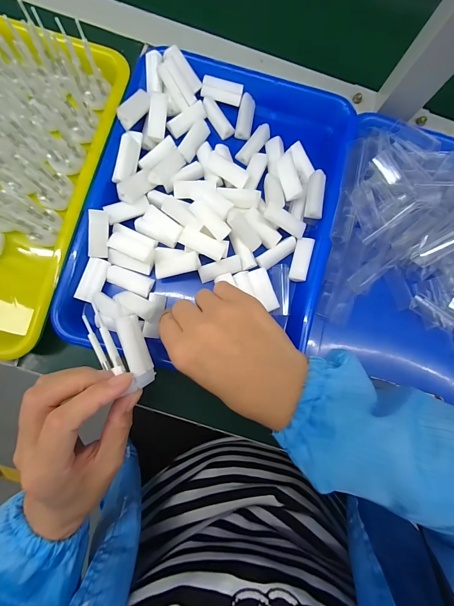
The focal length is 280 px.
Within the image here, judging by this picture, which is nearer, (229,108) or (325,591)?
(325,591)

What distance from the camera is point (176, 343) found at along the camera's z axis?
209 millimetres

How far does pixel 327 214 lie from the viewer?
0.952ft

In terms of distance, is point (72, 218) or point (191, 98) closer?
point (72, 218)

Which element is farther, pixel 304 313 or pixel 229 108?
pixel 229 108

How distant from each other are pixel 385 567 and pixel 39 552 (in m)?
0.279

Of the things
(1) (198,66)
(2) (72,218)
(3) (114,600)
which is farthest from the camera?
(1) (198,66)

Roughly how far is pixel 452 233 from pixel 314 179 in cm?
14.5

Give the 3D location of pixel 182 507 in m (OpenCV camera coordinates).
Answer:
(-0.054, 0.247, 0.336)

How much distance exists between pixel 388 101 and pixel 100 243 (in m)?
0.351

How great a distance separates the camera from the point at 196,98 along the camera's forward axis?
12.28 inches

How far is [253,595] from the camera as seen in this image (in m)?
0.193

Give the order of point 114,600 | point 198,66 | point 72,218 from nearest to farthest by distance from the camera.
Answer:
point 114,600, point 72,218, point 198,66

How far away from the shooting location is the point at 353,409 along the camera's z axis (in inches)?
6.55

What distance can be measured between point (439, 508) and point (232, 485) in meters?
0.237

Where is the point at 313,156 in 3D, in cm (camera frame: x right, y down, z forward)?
(9.6, -16.2, 30.8)

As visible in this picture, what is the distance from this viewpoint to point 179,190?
0.963ft

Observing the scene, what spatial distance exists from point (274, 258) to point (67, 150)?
0.811 feet

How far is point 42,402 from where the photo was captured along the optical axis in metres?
0.177

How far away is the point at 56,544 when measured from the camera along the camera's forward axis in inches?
8.55

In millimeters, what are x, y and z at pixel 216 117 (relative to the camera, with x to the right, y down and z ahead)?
(-12, -210, 314)

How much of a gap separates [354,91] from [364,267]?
223 millimetres

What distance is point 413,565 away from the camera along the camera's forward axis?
0.222 metres
